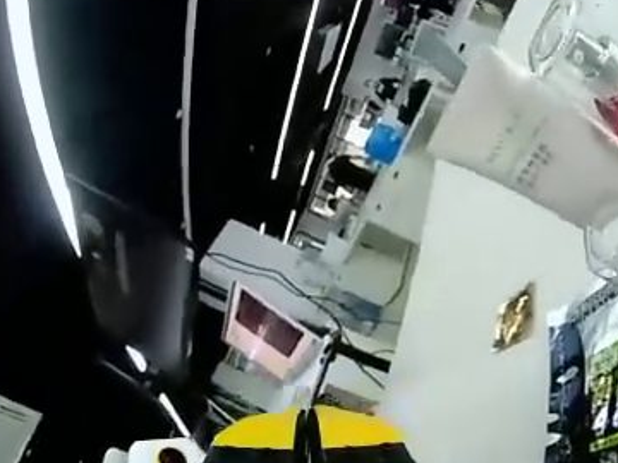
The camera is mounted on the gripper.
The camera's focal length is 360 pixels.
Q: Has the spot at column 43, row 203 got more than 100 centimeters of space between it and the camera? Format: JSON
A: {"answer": true}
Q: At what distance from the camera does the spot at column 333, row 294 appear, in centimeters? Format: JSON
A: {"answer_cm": 405.5}
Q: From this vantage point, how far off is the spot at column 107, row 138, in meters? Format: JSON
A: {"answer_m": 2.479}
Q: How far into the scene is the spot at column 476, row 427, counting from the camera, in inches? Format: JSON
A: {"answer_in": 11.8}
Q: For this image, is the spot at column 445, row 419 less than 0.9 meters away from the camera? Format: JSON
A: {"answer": true}
